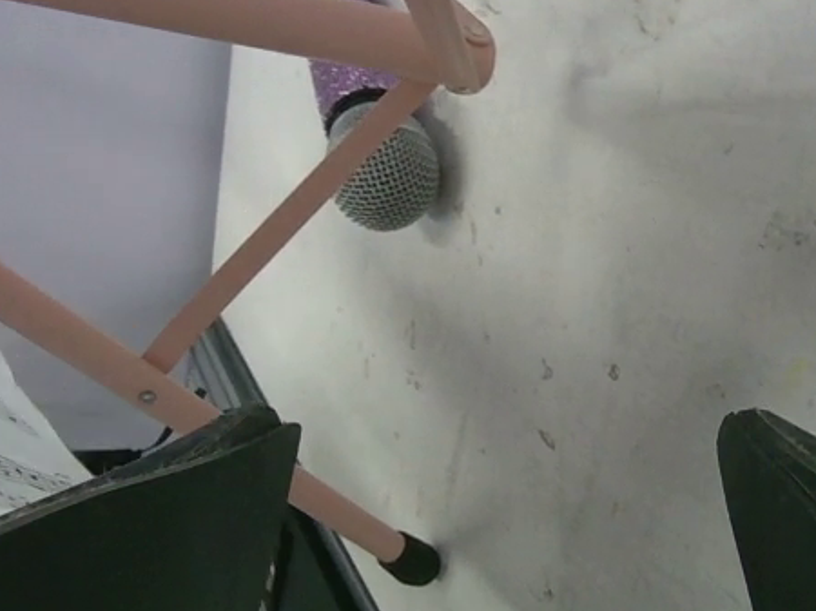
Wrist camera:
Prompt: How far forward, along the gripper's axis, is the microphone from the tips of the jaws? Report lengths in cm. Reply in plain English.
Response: It's 17.0 cm.

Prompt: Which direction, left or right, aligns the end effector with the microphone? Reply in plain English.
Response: Left!

